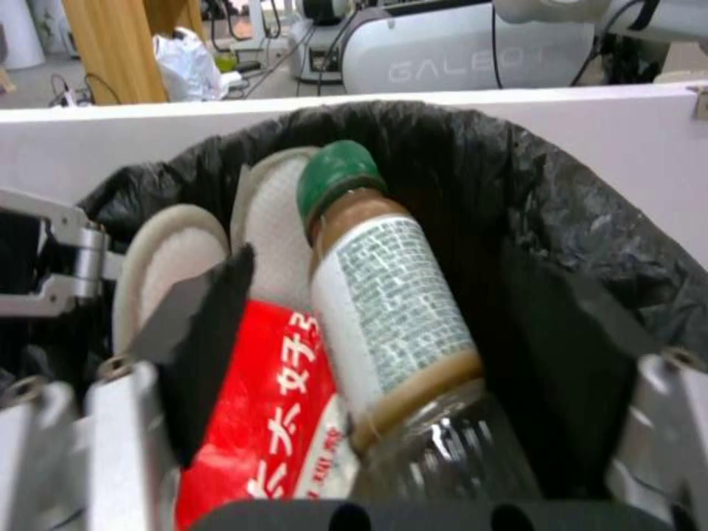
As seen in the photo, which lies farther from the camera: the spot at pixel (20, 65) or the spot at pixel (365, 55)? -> the spot at pixel (20, 65)
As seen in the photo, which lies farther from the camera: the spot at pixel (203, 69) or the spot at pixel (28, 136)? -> the spot at pixel (203, 69)
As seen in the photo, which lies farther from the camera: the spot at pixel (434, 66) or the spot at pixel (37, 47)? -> the spot at pixel (37, 47)
